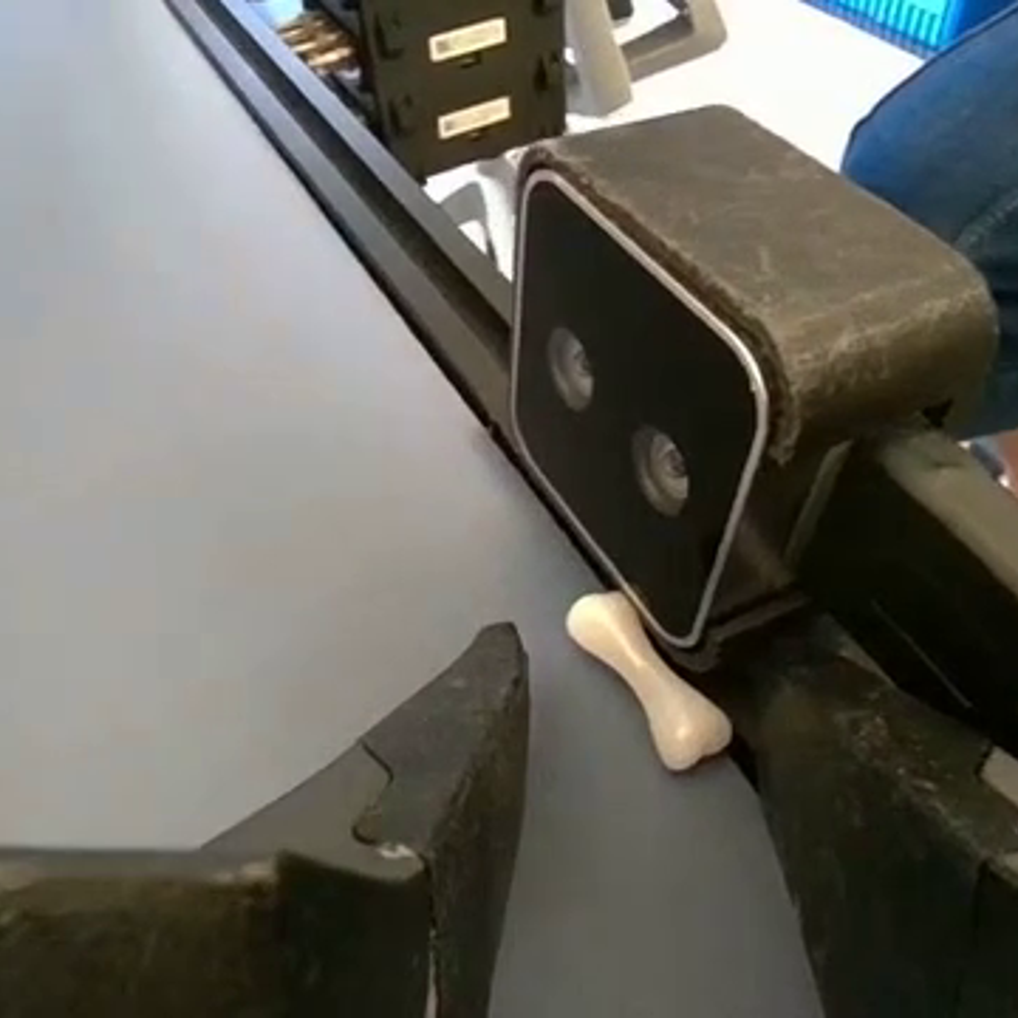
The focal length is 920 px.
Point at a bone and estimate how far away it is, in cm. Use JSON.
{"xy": [691, 725], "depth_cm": 10.3}
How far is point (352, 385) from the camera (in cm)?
15.0
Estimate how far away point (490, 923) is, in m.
0.083
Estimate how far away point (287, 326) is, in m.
0.160
